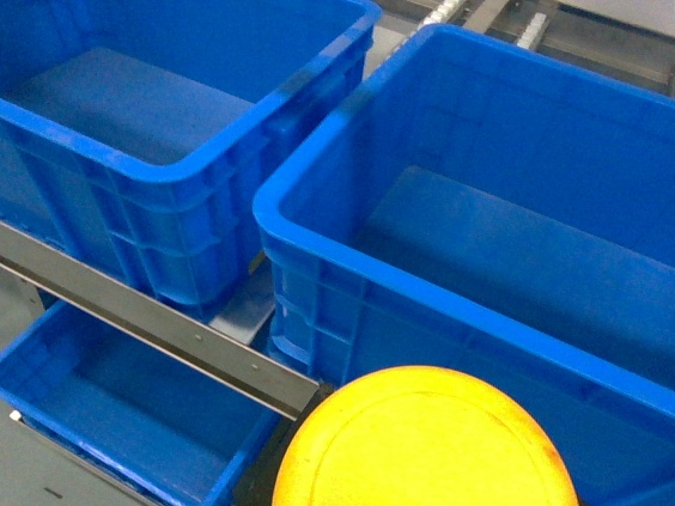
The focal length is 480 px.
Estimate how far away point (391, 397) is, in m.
0.07
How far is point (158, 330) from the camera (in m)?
0.45
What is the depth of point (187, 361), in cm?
48.2
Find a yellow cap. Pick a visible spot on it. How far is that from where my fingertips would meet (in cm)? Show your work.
Where the fingertips would meet: at (393, 404), depth ≈ 10.1 cm
Yellow cap: at (427, 473), depth ≈ 6.2 cm
Forward = object depth − fingertip depth = 6.2 − 10.1 = -3.9 cm
Right of the fingertips ≈ 0.1 cm
Down from the fingertips ≈ 0.0 cm
Straight-line distance = √(forward² + right² + down²) = √((-3.9)² + 0.1² + 0.0²) = 3.9 cm
